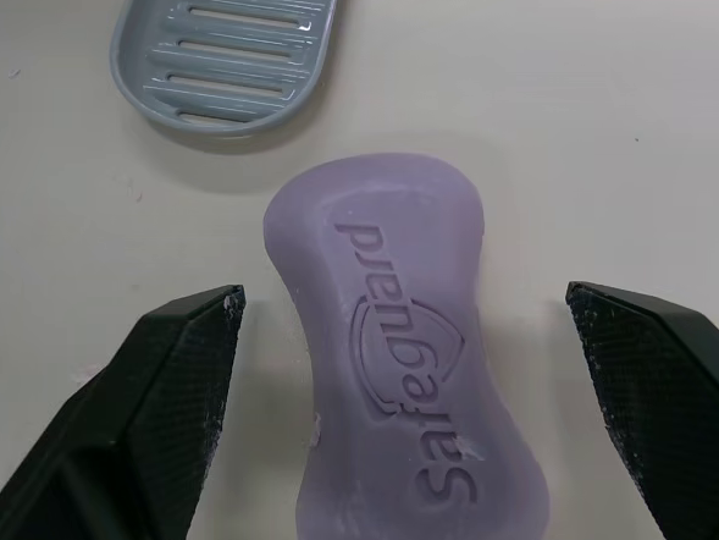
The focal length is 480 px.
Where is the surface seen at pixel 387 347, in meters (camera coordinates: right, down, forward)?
(0.005, 0.013, 0.083)

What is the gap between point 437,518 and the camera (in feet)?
0.248

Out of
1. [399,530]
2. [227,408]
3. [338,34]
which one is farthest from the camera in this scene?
[338,34]

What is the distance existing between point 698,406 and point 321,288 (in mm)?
60

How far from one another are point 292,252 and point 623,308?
6.0 centimetres

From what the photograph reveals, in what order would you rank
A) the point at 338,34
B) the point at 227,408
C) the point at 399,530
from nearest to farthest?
1. the point at 399,530
2. the point at 227,408
3. the point at 338,34

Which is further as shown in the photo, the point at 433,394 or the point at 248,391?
the point at 248,391

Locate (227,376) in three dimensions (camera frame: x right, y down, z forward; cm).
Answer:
(-2.6, 2.1, 9.4)

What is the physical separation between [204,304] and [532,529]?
0.235ft

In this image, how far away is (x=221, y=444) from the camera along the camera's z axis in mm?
99

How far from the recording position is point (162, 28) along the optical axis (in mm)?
136

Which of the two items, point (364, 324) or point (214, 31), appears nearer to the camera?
point (364, 324)

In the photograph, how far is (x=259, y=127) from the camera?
127mm

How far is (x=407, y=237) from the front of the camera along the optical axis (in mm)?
95

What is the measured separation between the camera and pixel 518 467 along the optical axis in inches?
3.33

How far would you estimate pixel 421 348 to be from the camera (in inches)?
3.25

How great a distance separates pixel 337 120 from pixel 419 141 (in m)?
0.024

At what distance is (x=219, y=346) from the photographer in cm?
9.0

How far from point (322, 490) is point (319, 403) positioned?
0.56 inches

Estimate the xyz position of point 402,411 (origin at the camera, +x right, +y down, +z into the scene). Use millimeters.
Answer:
(7, 23, 79)

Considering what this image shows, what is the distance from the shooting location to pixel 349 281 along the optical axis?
8.7cm

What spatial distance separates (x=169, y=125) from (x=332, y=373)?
3.32 inches

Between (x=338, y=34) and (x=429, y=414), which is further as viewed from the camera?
(x=338, y=34)
